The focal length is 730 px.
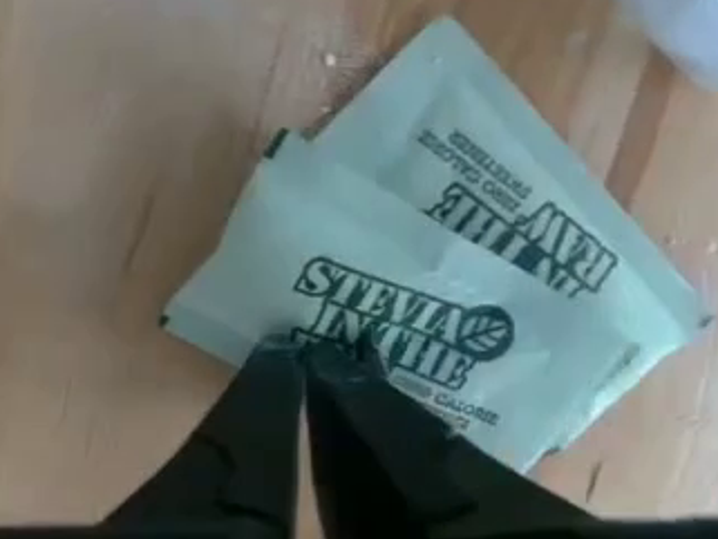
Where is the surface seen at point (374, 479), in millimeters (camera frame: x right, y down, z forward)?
(1, 20, 72)

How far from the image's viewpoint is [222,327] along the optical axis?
3.71 inches

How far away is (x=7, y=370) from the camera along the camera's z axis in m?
0.090

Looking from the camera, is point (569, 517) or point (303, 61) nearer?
point (569, 517)

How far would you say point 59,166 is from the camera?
8.4 centimetres

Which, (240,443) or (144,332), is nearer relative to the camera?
(240,443)

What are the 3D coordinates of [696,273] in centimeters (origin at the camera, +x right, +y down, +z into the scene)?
(4.6, 0.0, 11.0)

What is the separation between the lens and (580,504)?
0.117 meters

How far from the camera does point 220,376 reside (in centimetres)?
9.7

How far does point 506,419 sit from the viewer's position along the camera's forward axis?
0.353 feet

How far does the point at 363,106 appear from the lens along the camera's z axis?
91 mm

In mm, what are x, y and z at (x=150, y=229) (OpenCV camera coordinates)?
(-26, -5, 89)

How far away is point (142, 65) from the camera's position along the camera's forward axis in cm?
8.3

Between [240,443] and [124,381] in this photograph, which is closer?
[240,443]

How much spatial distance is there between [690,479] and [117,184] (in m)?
0.096

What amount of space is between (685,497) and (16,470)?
100 mm

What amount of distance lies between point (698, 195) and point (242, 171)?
0.204 feet

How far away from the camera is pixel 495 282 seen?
0.102 metres

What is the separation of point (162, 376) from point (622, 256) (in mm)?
64

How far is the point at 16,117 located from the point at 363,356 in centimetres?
5.4
